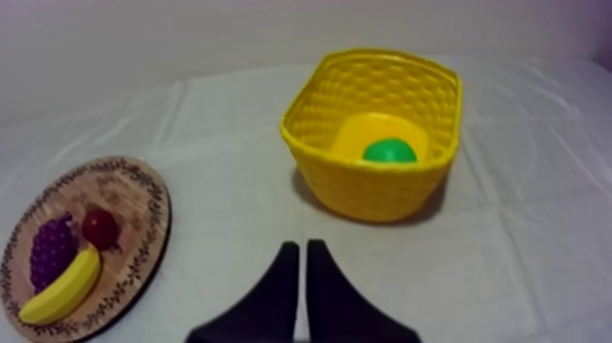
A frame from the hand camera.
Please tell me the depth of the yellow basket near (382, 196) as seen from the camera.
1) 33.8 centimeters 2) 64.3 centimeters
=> 1
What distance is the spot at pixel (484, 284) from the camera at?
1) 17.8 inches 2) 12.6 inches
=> 2
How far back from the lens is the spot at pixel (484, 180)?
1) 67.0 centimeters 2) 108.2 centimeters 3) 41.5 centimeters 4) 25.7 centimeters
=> 3
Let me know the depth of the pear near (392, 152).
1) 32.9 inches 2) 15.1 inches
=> 2
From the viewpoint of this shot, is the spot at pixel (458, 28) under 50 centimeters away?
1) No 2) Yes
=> 1
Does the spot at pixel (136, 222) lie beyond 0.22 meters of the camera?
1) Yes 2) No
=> 1
